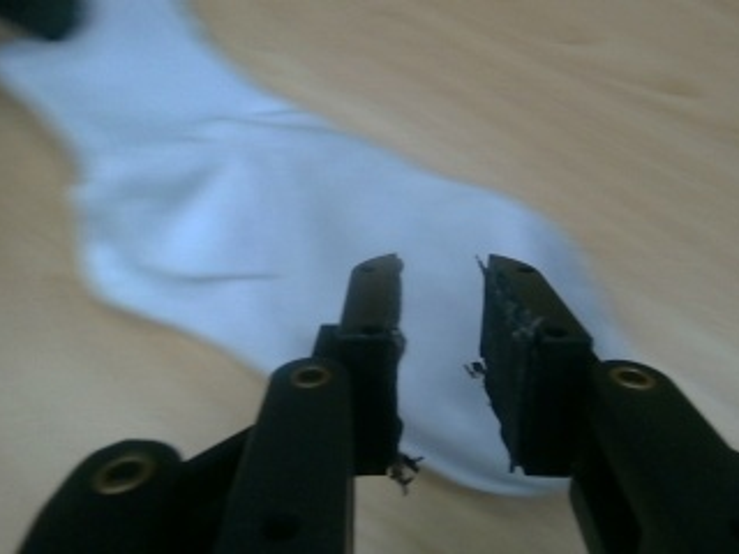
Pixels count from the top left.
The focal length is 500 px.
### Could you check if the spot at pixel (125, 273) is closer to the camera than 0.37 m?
yes

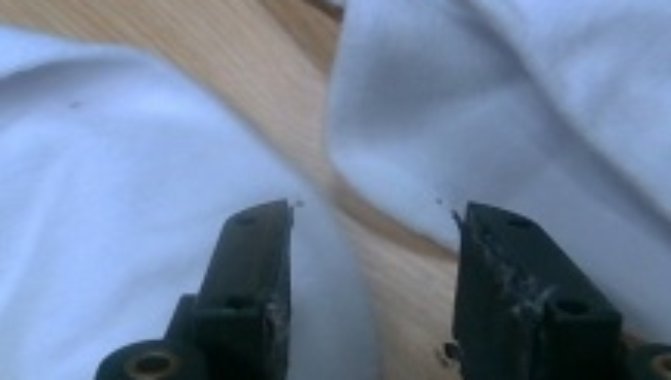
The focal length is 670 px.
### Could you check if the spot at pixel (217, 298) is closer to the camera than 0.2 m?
yes

